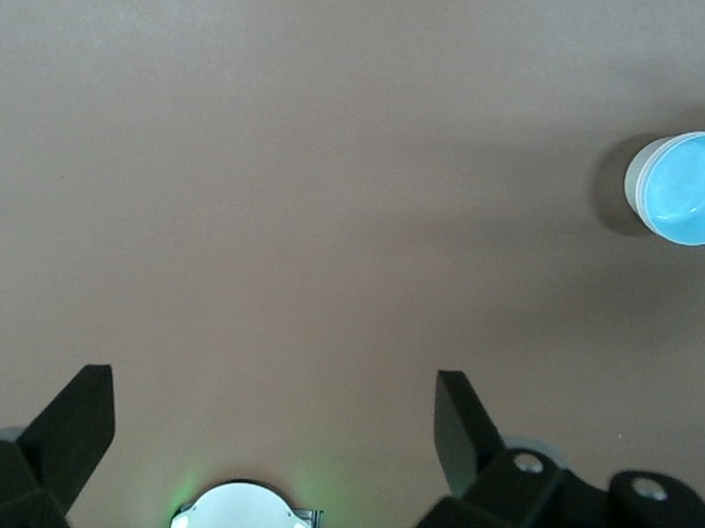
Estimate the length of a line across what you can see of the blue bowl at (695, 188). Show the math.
Physical span: about 11.8 cm
Edge pixels: (694, 133), (694, 244)
Span in pixels = 244 - 133 = 111 px
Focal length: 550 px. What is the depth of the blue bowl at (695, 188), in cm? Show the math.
Depth = focal length * physical span / span in pixels = 550 * 11.8 / 111 = 58.5 cm
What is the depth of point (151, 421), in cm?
69.0
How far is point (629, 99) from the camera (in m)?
0.595
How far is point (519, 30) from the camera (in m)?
0.581
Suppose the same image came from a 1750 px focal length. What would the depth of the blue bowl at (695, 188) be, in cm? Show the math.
Depth = focal length * physical span / span in pixels = 1750 * 11.8 / 111 = 186.0 cm
